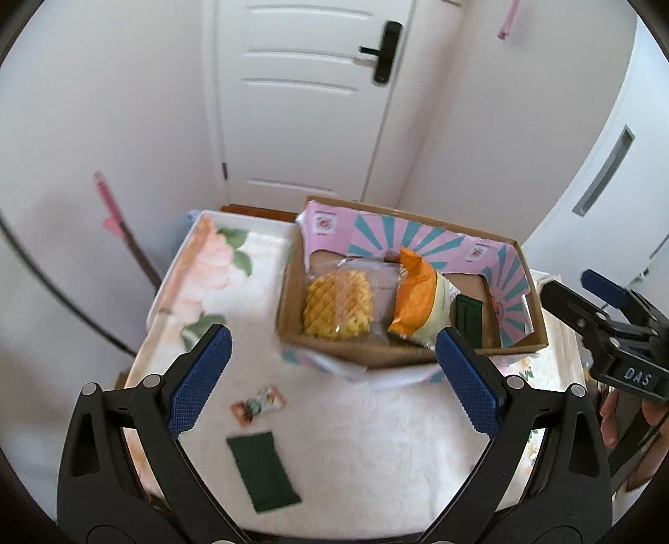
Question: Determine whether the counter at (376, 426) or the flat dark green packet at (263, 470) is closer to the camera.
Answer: flat dark green packet

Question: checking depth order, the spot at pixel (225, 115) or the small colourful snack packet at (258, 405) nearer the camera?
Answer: small colourful snack packet at (258, 405)

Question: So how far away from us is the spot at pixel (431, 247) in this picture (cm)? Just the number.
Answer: 33.3

